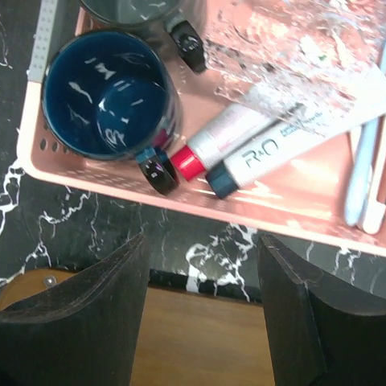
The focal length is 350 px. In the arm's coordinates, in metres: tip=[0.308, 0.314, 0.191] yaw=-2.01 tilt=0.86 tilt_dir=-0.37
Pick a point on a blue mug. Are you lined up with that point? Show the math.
Blue mug: at (108, 96)
Going straight down, the gripper lands at: (204, 219)
Error right in the picture ~ -0.090 m
Error up in the picture ~ 0.104 m
Picture right, in the arm's axes = (cos(yaw), sin(yaw)) = (cos(-2.01), sin(-2.01)) = (-0.425, -0.905)
Picture up, in the arm's axes = (-sin(yaw), cos(yaw)) = (0.905, -0.425)
Move = error right * picture right + error up * picture up = -0.090 * (-0.425, -0.905) + 0.104 * (0.905, -0.425) = (0.132, 0.037) m
Goal = tip + move = (0.308, 0.314) + (0.132, 0.037) = (0.440, 0.351) m
Distance to move = sqrt(0.132**2 + 0.037**2) = 0.137 m
Lined up (within 0.02 m)? 0.137 >= 0.02, so no
